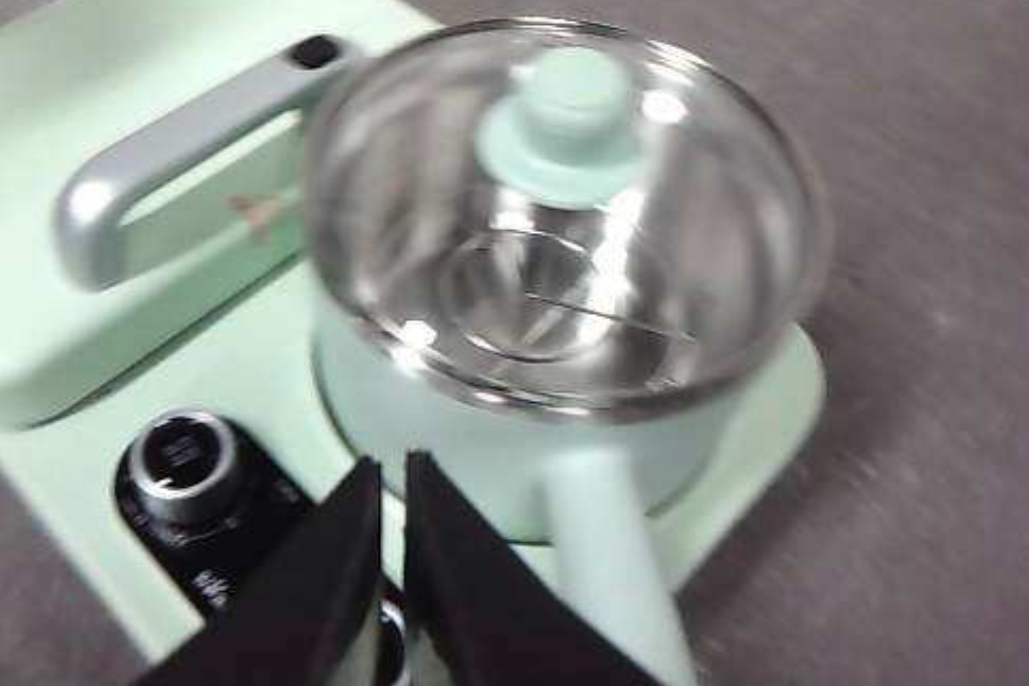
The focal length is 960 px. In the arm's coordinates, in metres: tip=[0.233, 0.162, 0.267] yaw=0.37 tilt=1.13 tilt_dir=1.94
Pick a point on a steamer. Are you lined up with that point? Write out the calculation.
Steamer: at (564, 230)
Where the gripper would land if it went straight down: below the image
Error right in the image ≈ 0.055 m
Error up in the image ≈ 0.152 m
Image right, in the arm's axes = (cos(yaw), sin(yaw)) = (cos(0.37), sin(0.37)) = (0.932, 0.362)
Image up, in the arm's axes = (-sin(yaw), cos(yaw)) = (-0.362, 0.932)
Move = error right × image right + error up × image up = 0.055 × (0.932, 0.362) + 0.152 × (-0.362, 0.932) = (-0.004, 0.162) m
Goal = tip + move = (0.233, 0.162) + (-0.004, 0.162) = (0.229, 0.324) m
Distance to move = √((-0.004)² + 0.162²) = 0.162 m
Lined up (within 0.02 m)? 0.162 ≥ 0.02, so no
